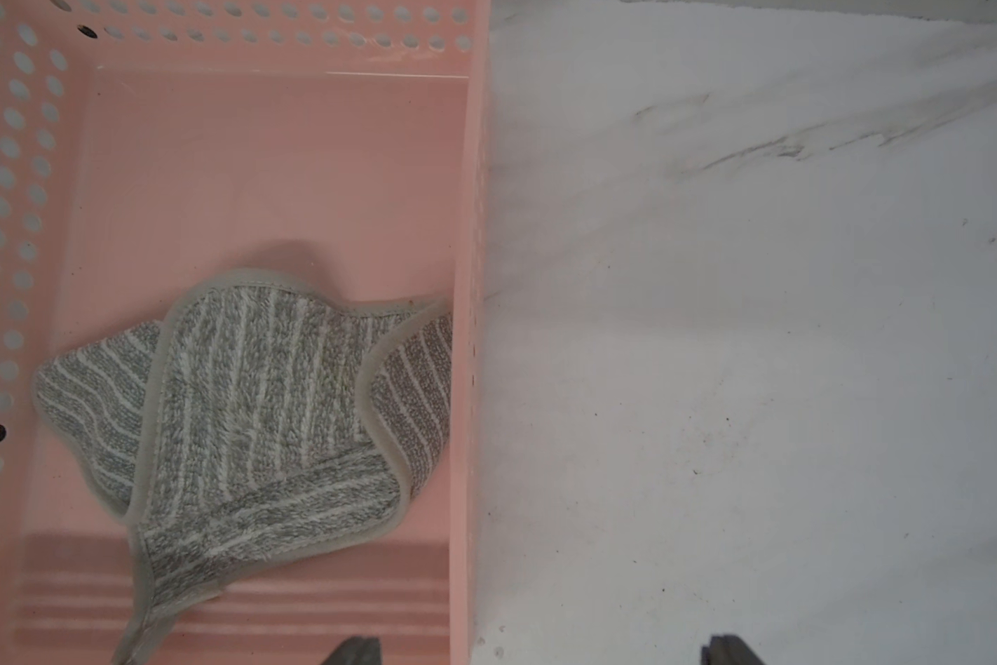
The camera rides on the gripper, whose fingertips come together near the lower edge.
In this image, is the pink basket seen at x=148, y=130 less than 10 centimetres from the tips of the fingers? No
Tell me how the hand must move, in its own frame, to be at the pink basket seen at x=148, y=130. 23.9 centimetres left / 9.2 centimetres up / 24.8 centimetres forward
